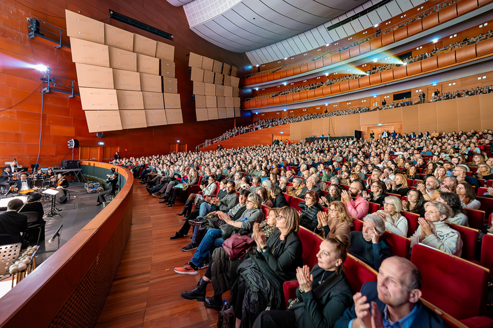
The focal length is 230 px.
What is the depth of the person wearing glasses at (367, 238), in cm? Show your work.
Endpoints: (381, 218), (348, 252)
Real span ≈ 32.1 cm
Span in the image = √((381 − 348)² + (252 − 218)²) = 47 px
Depth = focal length × real span / span in the image = 230 × 32.1 / 47 = 157.1 cm
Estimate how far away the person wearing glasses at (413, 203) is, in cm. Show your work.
Endpoints: (414, 189), (414, 213)
Real span ≈ 23.5 cm
Span in the image = 213 − 189 = 24 px
Depth = focal length × real span / span in the image = 230 × 23.5 / 24 = 225.2 cm
